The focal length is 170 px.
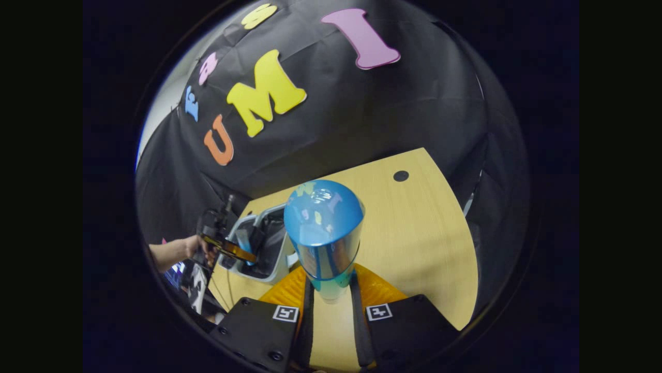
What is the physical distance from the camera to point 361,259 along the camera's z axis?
0.424 metres

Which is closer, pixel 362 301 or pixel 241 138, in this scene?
pixel 362 301

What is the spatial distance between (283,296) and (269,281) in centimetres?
41.3

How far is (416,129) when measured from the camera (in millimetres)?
568

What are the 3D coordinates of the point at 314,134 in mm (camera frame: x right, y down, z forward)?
(-57, -317, 656)

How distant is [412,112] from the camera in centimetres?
51.3

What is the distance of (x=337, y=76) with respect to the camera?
44.7 cm

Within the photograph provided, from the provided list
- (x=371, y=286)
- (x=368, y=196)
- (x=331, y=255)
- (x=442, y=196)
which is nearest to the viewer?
(x=331, y=255)

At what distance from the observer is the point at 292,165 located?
0.784m

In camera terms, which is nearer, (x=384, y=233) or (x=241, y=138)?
(x=384, y=233)

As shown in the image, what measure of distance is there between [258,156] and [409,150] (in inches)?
27.73

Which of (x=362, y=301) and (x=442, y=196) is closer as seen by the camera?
(x=362, y=301)

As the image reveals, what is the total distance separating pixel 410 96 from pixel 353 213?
673mm

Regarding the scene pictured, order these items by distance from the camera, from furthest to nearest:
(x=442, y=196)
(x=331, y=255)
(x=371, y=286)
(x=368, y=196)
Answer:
1. (x=368, y=196)
2. (x=442, y=196)
3. (x=371, y=286)
4. (x=331, y=255)

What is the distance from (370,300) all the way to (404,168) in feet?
1.957

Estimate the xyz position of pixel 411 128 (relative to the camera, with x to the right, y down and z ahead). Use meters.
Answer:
(0.338, -0.336, 0.568)

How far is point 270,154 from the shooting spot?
29.32 inches

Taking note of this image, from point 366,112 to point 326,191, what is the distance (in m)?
0.630

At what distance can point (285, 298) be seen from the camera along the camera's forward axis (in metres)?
0.087

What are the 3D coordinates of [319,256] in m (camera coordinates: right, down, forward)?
(-0.004, 0.025, 0.067)

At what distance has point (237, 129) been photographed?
0.659 m

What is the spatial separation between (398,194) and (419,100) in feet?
1.407

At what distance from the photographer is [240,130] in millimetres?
660
